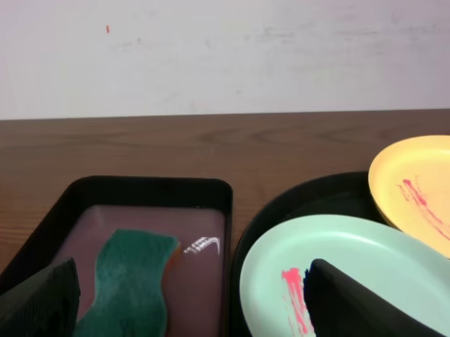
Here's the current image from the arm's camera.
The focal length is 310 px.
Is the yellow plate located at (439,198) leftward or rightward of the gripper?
Right

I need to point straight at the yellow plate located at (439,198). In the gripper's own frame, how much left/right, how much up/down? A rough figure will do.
Right by 26 centimeters, then down by 11 centimeters

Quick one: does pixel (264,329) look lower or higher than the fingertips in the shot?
Lower

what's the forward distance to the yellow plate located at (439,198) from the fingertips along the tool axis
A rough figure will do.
21 centimeters

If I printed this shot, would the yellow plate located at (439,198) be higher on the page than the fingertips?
Yes

